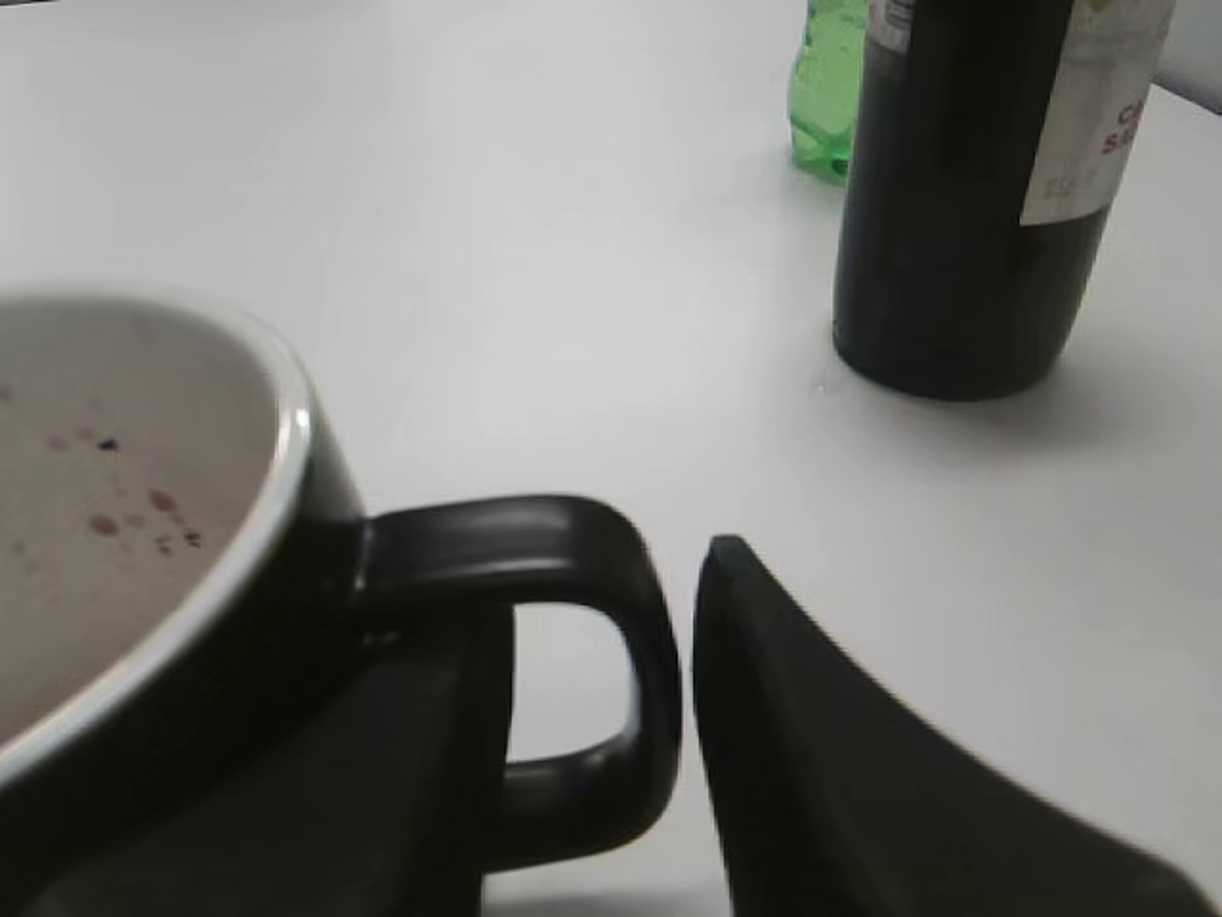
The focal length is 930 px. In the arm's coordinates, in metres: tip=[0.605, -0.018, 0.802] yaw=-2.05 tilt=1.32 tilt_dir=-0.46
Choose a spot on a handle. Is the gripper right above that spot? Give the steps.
Handle: pixel (520, 549)
Going straight down, the gripper lands at: (631, 793)
Offset right in the image ≈ -0.006 m
Offset up in the image ≈ -0.014 m, ignoring height (the point only appears above the landing spot because of the viewpoint)
Image right, in the arm's axes = (cos(yaw), sin(yaw)) = (cos(-2.05), sin(-2.05)) = (-0.461, -0.887)
Image up, in the arm's axes = (-sin(yaw), cos(yaw)) = (0.887, -0.461)
Move = offset right * image right + offset up * image up = -0.006 * (-0.461, -0.887) + (-0.014) * (0.887, -0.461) = (-0.010, 0.012) m
New position = tip + move = (0.605, -0.018) + (-0.010, 0.012) = (0.595, -0.006) m
Distance to move = sqrt((-0.010)^2 + 0.012^2) = 0.016 m
Lined up (within 0.02 m)? 0.016 < 0.02, so yes
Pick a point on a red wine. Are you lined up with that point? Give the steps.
Red wine: pixel (999, 115)
Going straight down, the gripper lands at: (631, 793)
Offset right in the image ≈ 0.083 m
Offset up in the image ≈ 0.106 m
Image right, in the arm's axes = (cos(yaw), sin(yaw)) = (cos(-2.05), sin(-2.05)) = (-0.461, -0.887)
Image up, in the arm's axes = (-sin(yaw), cos(yaw)) = (0.887, -0.461)
Move = offset right * image right + offset up * image up = 0.083 * (-0.461, -0.887) + 0.106 * (0.887, -0.461) = (0.056, -0.122) m
New position = tip + move = (0.605, -0.018) + (0.056, -0.122) = (0.661, -0.140) m
Distance to move = sqrt(0.056^2 + (-0.122)^2) = 0.134 m
Lined up (within 0.02 m)? 0.134 >= 0.02, so no
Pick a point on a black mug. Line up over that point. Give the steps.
Black mug: pixel (125, 629)
Going straight down, the gripper lands at: (631, 793)
Offset right in the image ≈ -0.073 m
Offset up in the image ≈ 0.015 m
Image right, in the arm's axes = (cos(yaw), sin(yaw)) = (cos(-2.05), sin(-2.05)) = (-0.461, -0.887)
Image up, in the arm's axes = (-sin(yaw), cos(yaw)) = (0.887, -0.461)
Move = offset right * image right + offset up * image up = -0.073 * (-0.461, -0.887) + 0.015 * (0.887, -0.461) = (0.047, 0.058) m
New position = tip + move = (0.605, -0.018) + (0.047, 0.058) = (0.652, 0.040) m
Distance to move = sqrt(0.047^2 + 0.058^2) = 0.075 m
Lined up before the move (within 0.02 m)? 0.075 >= 0.02, so no
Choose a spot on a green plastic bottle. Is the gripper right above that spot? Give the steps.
Green plastic bottle: pixel (825, 86)
Going straight down, the gripper lands at: (631, 793)
Offset right in the image ≈ 0.079 m
Offset up in the image ≈ 0.246 m
Image right, in the arm's axes = (cos(yaw), sin(yaw)) = (cos(-2.05), sin(-2.05)) = (-0.461, -0.887)
Image up, in the arm's axes = (-sin(yaw), cos(yaw)) = (0.887, -0.461)
Move = offset right * image right + offset up * image up = 0.079 * (-0.461, -0.887) + 0.246 * (0.887, -0.461) = (0.182, -0.183) m
New position = tip + move = (0.605, -0.018) + (0.182, -0.183) = (0.787, -0.201) m
Distance to move = sqrt(0.182^2 + (-0.183)^2) = 0.258 m
Lined up (within 0.02 m)? 0.258 >= 0.02, so no
